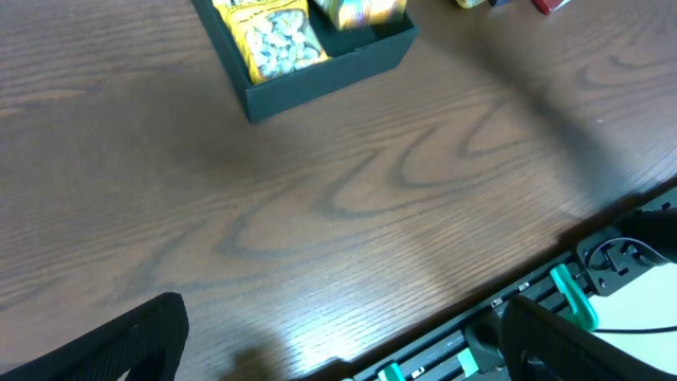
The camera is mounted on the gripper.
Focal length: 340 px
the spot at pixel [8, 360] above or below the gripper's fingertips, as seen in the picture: below
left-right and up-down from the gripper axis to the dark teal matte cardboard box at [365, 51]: 26 millimeters right, then 45 millimeters up
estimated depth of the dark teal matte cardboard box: 363 millimeters
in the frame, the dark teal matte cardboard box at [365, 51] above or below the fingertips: above
